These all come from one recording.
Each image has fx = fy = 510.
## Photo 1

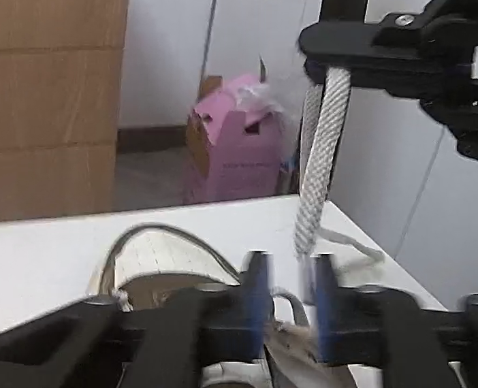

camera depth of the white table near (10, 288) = 31 cm
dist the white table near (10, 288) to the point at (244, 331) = 27 cm
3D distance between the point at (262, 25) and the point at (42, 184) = 52 cm
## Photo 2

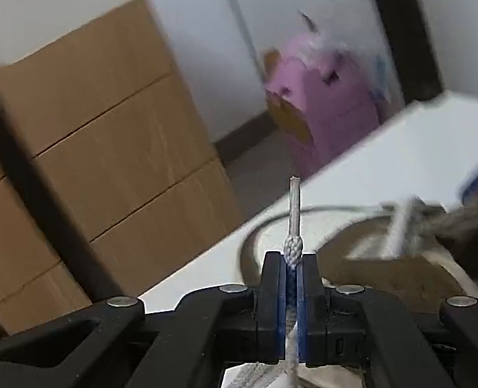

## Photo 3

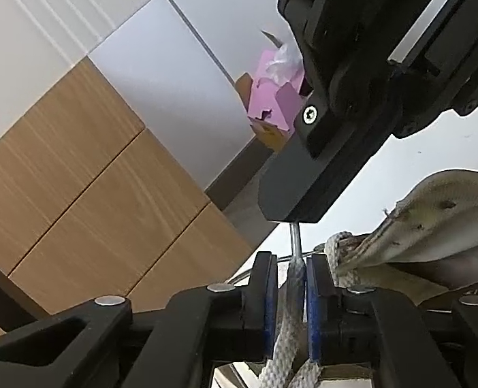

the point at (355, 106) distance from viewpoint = 15 cm
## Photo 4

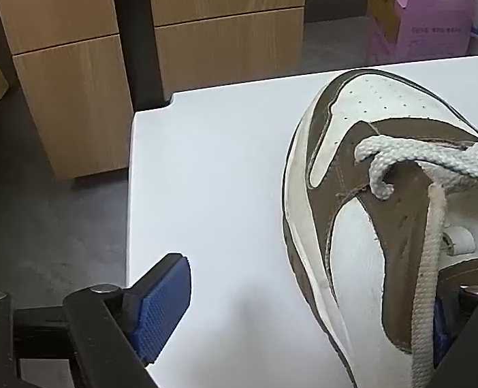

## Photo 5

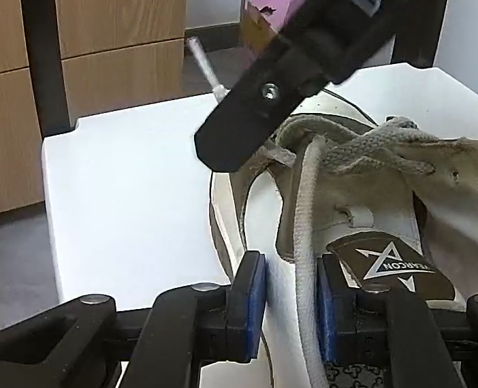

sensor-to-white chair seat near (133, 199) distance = 29 cm
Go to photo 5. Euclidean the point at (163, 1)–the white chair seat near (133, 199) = 45 cm
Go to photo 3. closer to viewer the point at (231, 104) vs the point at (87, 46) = the point at (87, 46)
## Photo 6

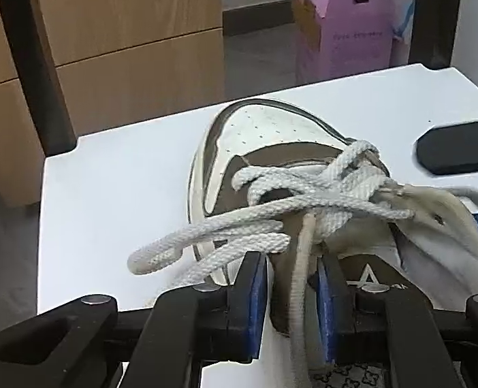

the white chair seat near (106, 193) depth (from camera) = 33 cm
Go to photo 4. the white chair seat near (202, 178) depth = 28 cm
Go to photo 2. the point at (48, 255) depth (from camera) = 67 cm
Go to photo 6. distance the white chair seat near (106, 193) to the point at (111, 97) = 43 cm
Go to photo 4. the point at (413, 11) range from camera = 73 cm
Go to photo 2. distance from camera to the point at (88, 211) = 68 cm
